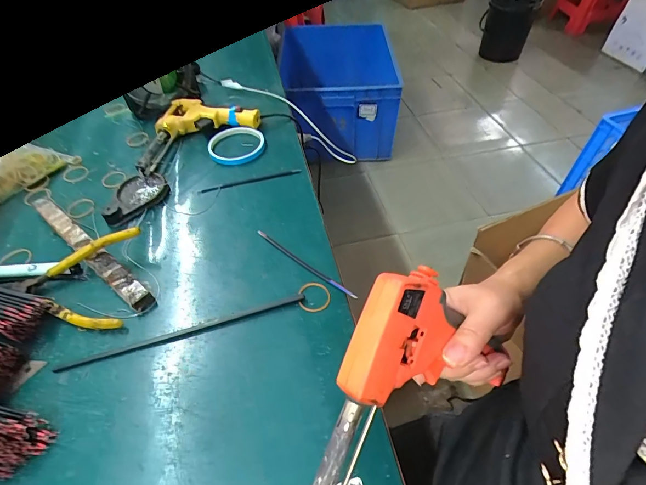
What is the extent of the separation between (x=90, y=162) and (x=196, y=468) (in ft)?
1.410

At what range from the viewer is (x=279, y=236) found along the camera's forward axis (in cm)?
41.4

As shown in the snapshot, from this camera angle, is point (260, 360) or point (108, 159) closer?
point (260, 360)

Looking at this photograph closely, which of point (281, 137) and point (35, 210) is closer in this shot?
point (35, 210)

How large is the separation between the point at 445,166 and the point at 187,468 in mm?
1560

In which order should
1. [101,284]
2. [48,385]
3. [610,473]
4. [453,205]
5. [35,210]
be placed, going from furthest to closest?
[453,205] → [35,210] → [101,284] → [48,385] → [610,473]

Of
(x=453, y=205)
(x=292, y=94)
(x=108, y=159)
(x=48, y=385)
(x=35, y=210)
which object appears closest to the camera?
(x=48, y=385)

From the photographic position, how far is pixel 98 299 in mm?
367

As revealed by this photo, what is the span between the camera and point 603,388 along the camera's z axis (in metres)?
0.140

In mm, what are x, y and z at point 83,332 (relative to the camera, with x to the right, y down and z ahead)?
(-234, 88, 345)

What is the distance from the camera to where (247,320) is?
13.82 inches

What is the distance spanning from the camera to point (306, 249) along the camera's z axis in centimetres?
39.9

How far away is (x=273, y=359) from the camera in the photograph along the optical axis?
32.9cm

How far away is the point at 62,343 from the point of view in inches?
13.32

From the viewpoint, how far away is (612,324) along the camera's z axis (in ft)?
0.492

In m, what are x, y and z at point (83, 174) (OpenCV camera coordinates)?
(-0.326, -0.093, 0.482)

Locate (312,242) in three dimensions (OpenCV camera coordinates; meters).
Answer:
(-0.012, 0.000, 0.407)

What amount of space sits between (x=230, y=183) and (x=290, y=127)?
153mm

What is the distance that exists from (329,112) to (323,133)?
12.6 cm

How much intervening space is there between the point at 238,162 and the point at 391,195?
103.9 centimetres

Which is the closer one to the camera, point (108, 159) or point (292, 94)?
point (108, 159)

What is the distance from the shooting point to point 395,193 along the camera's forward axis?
1456mm

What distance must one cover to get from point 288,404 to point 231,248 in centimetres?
18.3
